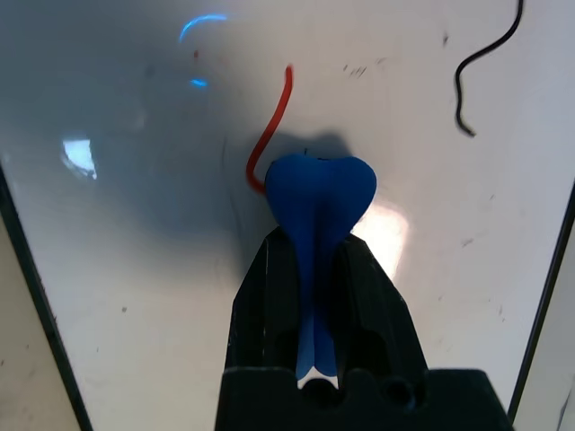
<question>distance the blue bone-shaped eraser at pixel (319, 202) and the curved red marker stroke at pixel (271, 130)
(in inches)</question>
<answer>1.1 in</answer>
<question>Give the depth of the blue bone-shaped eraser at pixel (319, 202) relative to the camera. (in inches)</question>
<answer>4.2 in</answer>
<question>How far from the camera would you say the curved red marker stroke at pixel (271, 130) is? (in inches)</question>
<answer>4.4 in</answer>
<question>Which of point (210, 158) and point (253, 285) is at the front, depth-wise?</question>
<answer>Point (253, 285)</answer>
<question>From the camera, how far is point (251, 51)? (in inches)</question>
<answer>4.0 in</answer>
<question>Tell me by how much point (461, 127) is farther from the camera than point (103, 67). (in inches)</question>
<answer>0.9 in</answer>
